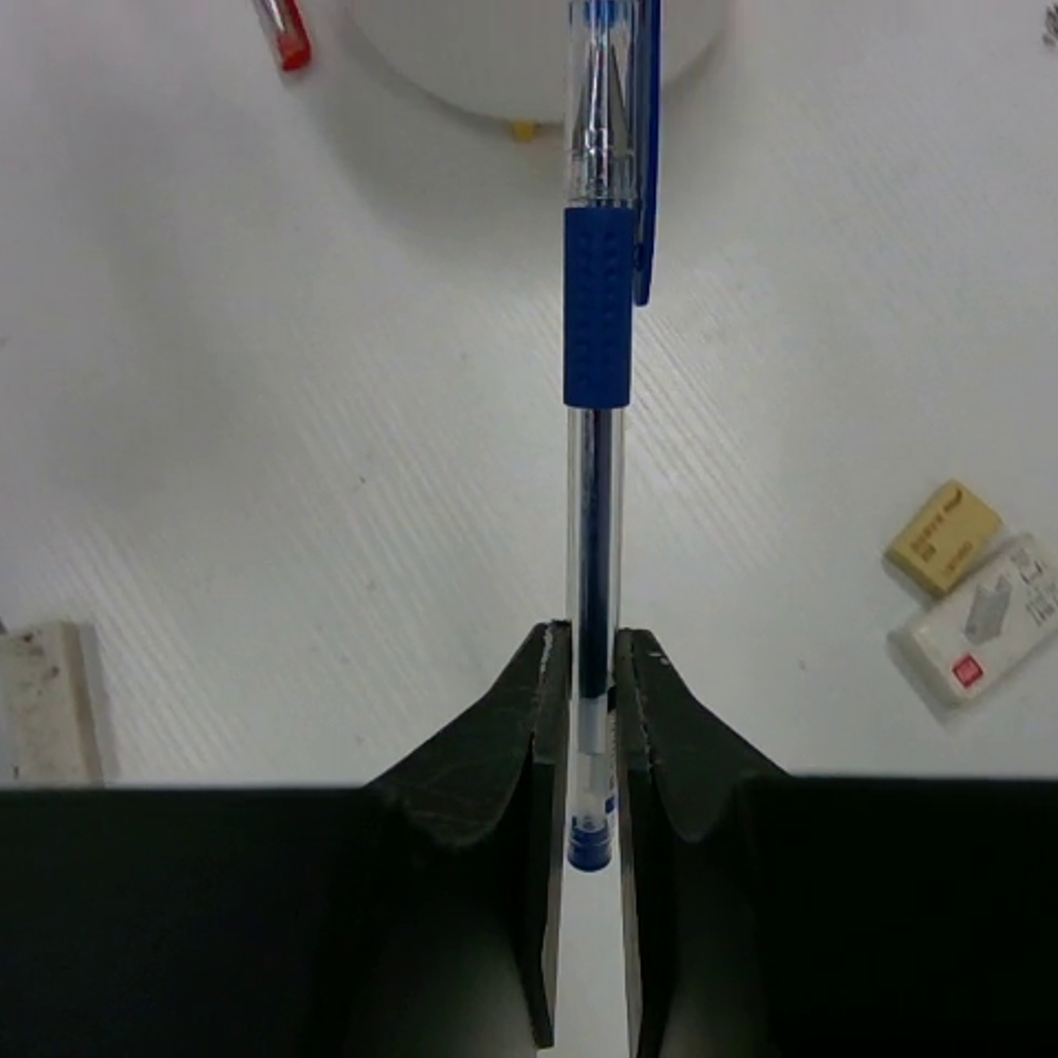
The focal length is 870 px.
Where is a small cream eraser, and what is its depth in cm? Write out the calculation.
Location: (984, 628)
Endpoints: (962, 586), (1020, 661)
Apparent span = sqrt((1020 - 962)^2 + (661 - 586)^2) = 95 px
True span: about 2.9 cm
Depth = focal length * true span / apparent span = 870 * 2.9 / 95 = 26.6 cm
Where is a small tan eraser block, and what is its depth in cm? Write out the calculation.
Location: (935, 551)
Endpoints: (912, 577), (977, 499)
Apparent span = sqrt((977 - 912)^2 + (577 - 499)^2) = 102 px
True span: about 3.4 cm
Depth = focal length * true span / apparent span = 870 * 3.4 / 102 = 29.0 cm
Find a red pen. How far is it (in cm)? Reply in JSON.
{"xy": [297, 47], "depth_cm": 30.6}
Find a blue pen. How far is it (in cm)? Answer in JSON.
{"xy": [610, 202], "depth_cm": 11.9}
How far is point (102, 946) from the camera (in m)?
0.03
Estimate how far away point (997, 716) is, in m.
0.28
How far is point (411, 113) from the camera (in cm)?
31.1
